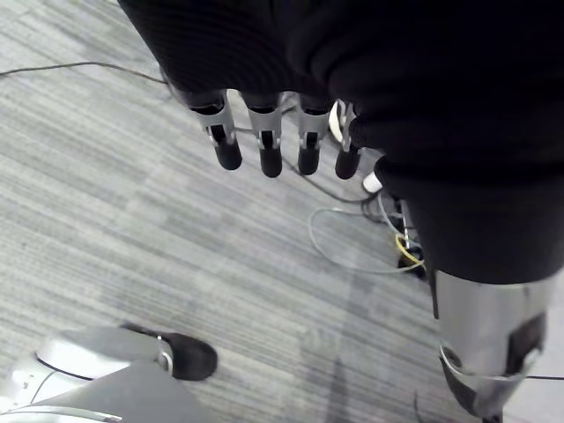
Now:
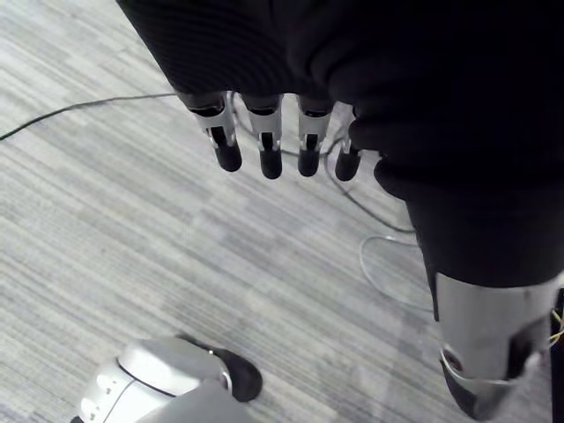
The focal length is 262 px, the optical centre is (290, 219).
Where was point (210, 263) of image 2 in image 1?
[152, 248]
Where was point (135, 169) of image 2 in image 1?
[52, 151]
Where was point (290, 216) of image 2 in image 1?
[237, 193]
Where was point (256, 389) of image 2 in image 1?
[211, 366]
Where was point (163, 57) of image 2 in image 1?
on the gripper
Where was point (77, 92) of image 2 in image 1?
out of view
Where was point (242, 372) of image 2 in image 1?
[195, 352]
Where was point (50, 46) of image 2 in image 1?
out of view
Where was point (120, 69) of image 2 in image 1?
[25, 35]
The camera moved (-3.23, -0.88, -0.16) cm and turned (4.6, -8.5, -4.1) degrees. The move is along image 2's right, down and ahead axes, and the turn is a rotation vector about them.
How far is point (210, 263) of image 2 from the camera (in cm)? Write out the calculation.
Match in image 1: (152, 248)
Lens distortion: small
With the camera's turn undone = (152, 248) rotated by (-4.6, 8.5, 4.1) degrees = (195, 259)
Shift in x = 195 - 210 = -15 px
Pixels from centre = 195 - 290 = -95 px
Depth = (focal length * move right - pixels from centre * move ahead) / shift = (262 * (-3.23) - (-95) * (-0.16)) / (-15) = (-846.26 - 15.2) / (-15) = -861.46 / (-15) = 57.4 cm
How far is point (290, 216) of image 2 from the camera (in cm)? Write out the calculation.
Match in image 1: (237, 193)
Lens distortion: small
With the camera's turn undone = (237, 193) rotated by (-4.6, 8.5, 4.1) degrees = (278, 212)
Shift in x = 278 - 290 = -12 px
Pixels from centre = 278 - 290 = -12 px
Depth = (focal length * move right - pixels from centre * move ahead) / shift = (262 * (-3.23) - (-12) * (-0.16)) / (-12) = (-846.26 - 1.92) / (-12) = -848.18 / (-12) = 70.7 cm
